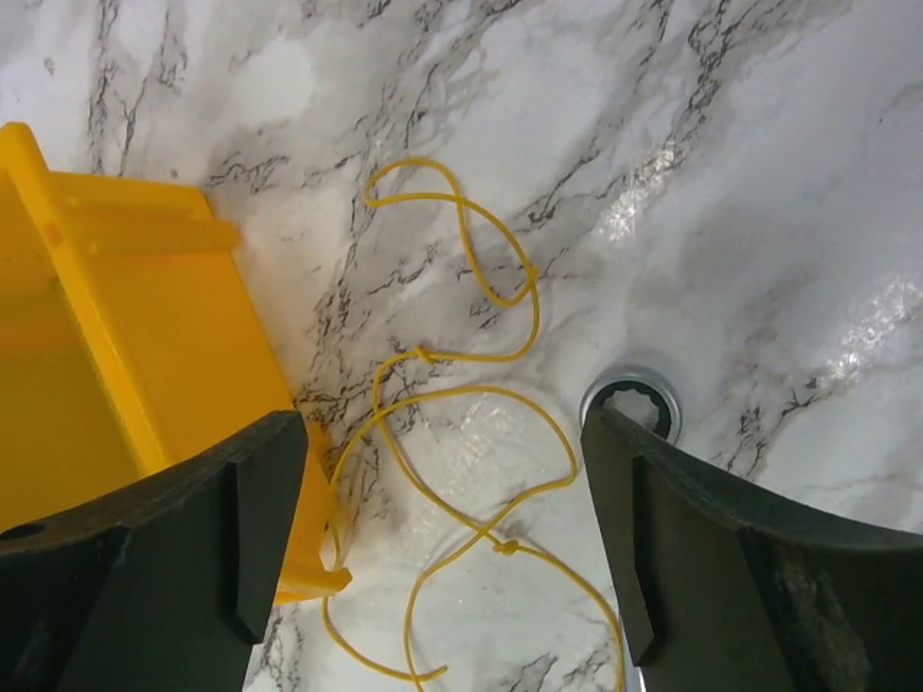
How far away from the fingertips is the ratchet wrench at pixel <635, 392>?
My estimate: 0.073 m.

